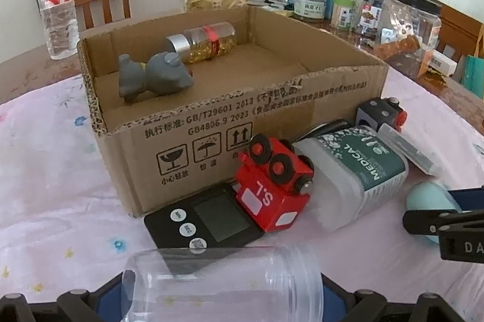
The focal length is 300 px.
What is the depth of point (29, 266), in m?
0.175
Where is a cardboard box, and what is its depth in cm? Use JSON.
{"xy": [245, 96], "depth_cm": 17.4}
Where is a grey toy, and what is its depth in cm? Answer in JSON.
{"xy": [164, 74], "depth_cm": 25.3}
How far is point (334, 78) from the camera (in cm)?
19.8
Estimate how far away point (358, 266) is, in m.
0.182
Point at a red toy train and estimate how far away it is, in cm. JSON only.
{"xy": [274, 178], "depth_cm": 17.9}
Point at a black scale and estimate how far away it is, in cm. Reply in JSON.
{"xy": [207, 219], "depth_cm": 19.7}
